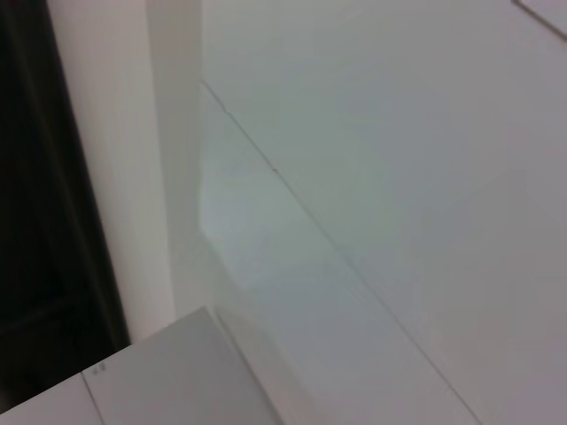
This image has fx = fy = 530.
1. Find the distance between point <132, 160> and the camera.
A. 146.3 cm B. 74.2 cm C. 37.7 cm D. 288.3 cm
A.
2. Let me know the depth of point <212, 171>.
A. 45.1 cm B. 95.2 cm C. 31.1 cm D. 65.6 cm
B.
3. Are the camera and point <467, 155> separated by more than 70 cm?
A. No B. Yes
A.
